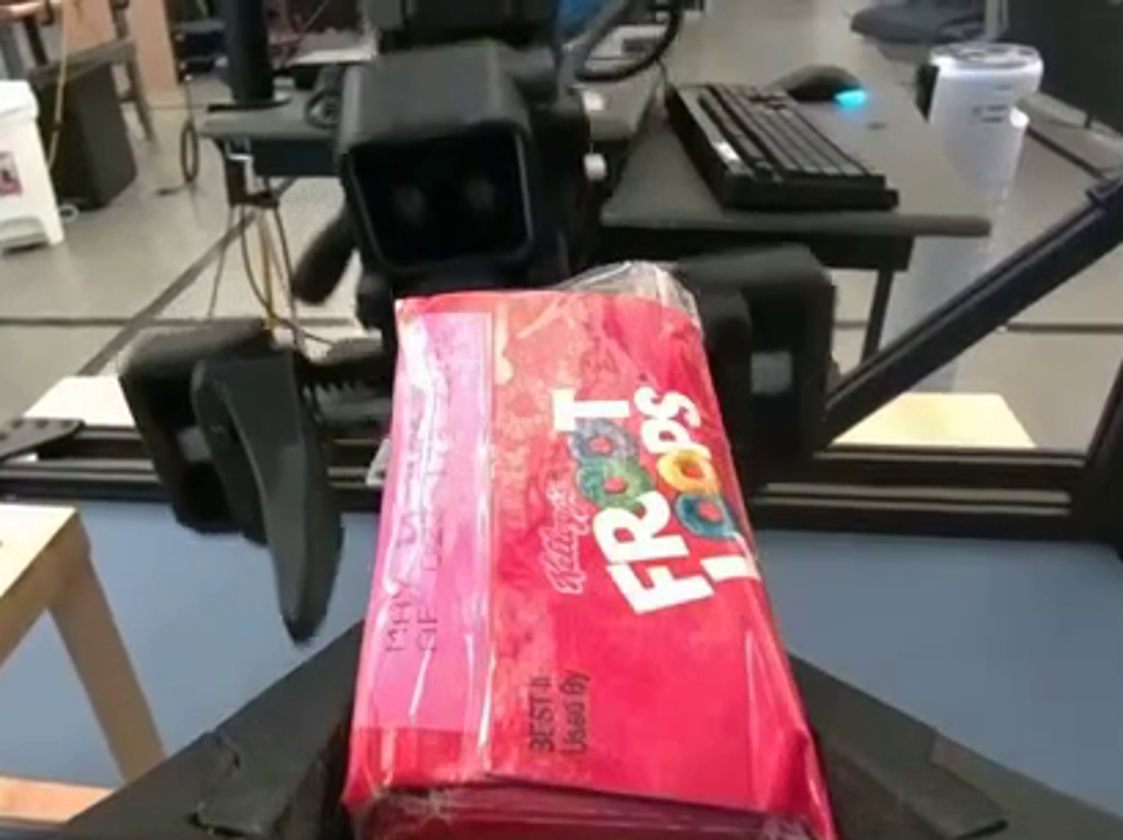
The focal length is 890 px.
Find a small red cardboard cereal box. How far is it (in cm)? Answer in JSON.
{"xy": [583, 794], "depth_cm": 6.9}
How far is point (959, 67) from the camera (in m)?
1.26
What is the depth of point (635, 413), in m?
0.10
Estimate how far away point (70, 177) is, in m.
3.93
